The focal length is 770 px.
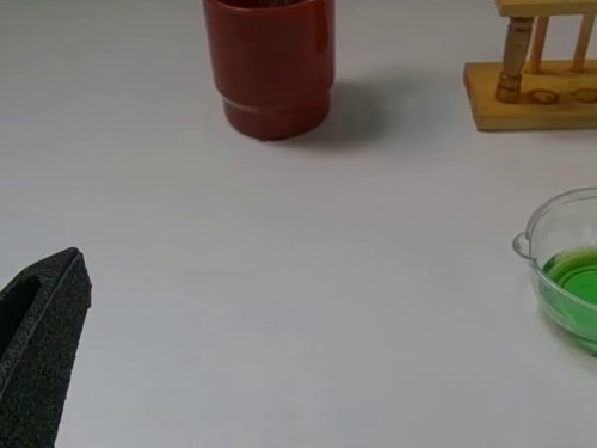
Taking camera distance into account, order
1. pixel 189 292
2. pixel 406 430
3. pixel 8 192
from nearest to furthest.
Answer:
pixel 406 430, pixel 189 292, pixel 8 192

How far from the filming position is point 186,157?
487 mm

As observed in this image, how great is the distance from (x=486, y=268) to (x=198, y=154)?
193 mm

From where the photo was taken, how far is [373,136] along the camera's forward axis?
496 mm

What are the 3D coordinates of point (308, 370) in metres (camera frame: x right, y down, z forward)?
(0.005, 0.069, 0.357)

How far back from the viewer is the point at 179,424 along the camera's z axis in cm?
33.7

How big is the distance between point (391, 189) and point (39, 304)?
36.2 cm

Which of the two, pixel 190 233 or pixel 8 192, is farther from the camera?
pixel 8 192

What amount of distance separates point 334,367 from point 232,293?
7.2 centimetres

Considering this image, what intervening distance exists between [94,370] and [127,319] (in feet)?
0.109

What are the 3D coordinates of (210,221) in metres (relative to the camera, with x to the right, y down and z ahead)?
(-0.049, -0.001, 0.439)

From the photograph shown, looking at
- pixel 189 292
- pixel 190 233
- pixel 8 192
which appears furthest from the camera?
pixel 8 192

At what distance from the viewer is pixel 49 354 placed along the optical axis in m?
0.107

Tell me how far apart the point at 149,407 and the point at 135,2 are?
0.406 m

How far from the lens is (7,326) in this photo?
0.338ft

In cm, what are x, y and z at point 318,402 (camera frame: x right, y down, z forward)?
(0.9, 8.1, 34.3)

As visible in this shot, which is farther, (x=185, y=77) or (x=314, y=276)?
(x=185, y=77)

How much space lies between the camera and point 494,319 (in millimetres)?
375

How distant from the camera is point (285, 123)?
1.603ft

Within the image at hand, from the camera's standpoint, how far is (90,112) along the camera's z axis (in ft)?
1.736

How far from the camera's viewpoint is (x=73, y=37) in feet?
1.998

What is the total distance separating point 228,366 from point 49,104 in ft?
0.880

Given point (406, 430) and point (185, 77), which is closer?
point (406, 430)
